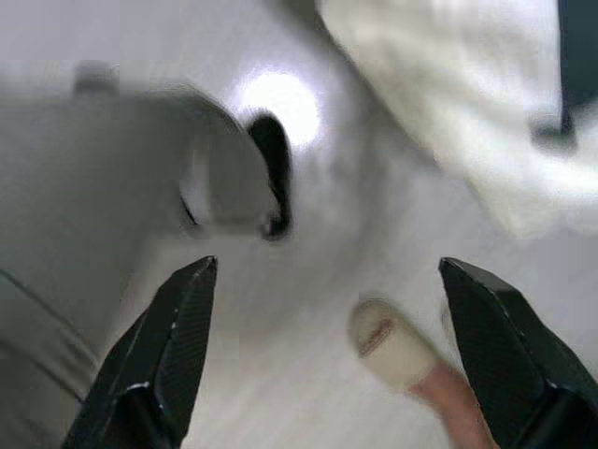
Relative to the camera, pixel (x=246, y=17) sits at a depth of 519 millimeters.
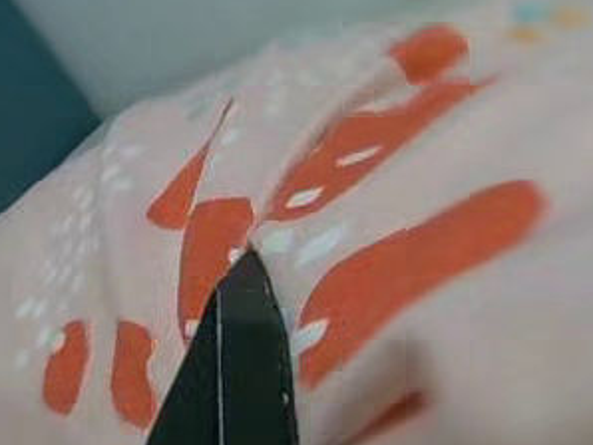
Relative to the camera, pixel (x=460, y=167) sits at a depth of 90 millimeters.
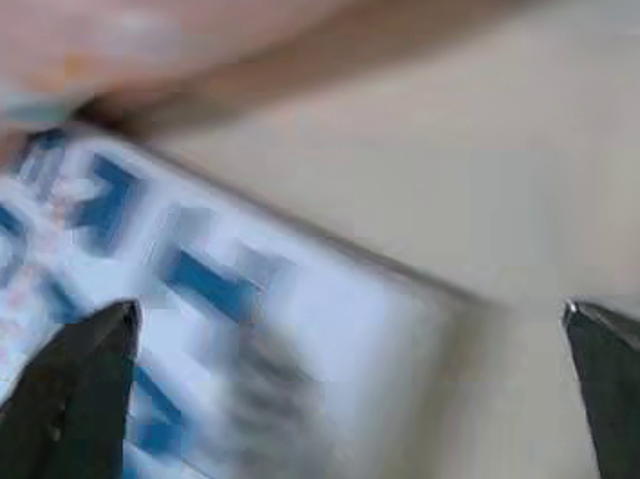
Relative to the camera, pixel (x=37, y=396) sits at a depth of 79 millimeters.
